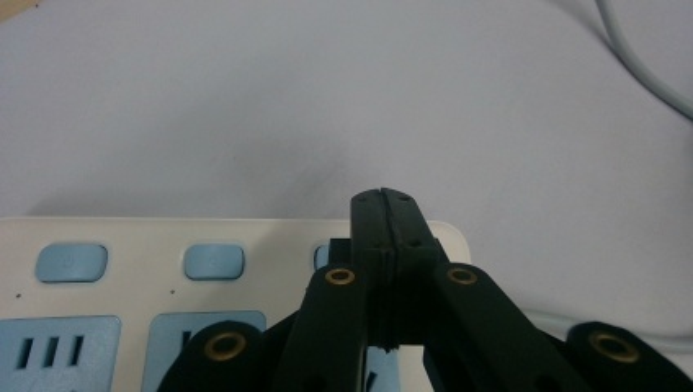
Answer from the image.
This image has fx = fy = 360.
The surface at (600, 110) appears at a camera distance of 8.6 inches.
Between the surface at (178, 211) and the surface at (378, 218), the distance is 3.9 inches.
Along the camera's viewing axis, the surface at (319, 273) is 2.9 inches out.
The surface at (178, 211) has a depth from the camera of 5.9 inches.
In the comparison between the surface at (378, 218) and the surface at (270, 183), the closer to the camera is the surface at (378, 218).
The estimated distance from the surface at (270, 183) to the surface at (319, 273) is 3.8 inches.
